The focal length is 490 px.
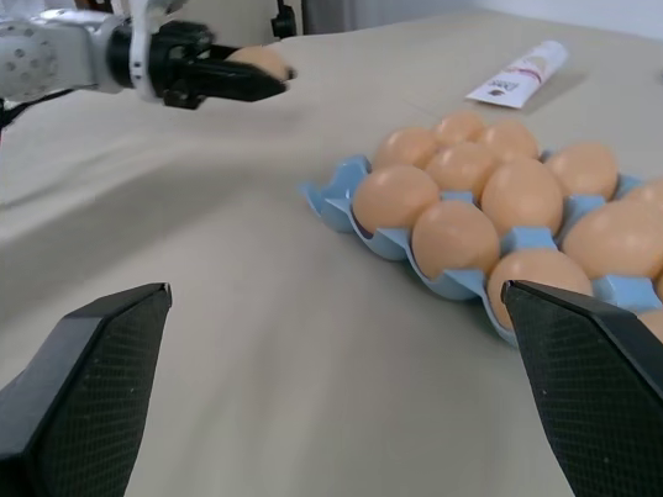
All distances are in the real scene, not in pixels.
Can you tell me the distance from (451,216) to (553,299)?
176mm

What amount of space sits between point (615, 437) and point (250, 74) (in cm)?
35.1

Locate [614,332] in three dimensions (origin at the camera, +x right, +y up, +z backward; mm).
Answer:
(41, -12, -72)

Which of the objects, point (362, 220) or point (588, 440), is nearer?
point (588, 440)

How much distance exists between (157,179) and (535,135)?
339 millimetres

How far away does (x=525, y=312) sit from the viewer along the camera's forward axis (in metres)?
0.098

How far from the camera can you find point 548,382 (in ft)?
0.286

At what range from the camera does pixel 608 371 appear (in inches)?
2.76

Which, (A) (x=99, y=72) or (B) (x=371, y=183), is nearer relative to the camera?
(B) (x=371, y=183)

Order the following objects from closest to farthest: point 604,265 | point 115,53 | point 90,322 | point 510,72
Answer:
point 90,322, point 604,265, point 115,53, point 510,72

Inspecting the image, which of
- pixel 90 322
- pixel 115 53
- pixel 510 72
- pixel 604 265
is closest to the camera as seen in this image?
pixel 90 322

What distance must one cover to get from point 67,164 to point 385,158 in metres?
0.317

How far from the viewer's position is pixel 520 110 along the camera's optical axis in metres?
0.496

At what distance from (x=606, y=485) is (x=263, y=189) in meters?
0.349

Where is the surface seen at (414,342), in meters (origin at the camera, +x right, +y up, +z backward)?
(0.042, -0.047, -0.246)

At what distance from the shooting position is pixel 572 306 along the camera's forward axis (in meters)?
0.082

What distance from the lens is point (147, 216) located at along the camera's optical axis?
375mm

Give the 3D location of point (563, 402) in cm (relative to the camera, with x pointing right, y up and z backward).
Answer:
(3.9, -2.6, -8.1)

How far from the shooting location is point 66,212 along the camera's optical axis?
1.273ft

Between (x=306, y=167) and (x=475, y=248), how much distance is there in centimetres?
20.9

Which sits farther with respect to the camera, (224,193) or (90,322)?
(224,193)

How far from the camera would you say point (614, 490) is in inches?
2.67

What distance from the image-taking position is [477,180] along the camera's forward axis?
305 mm
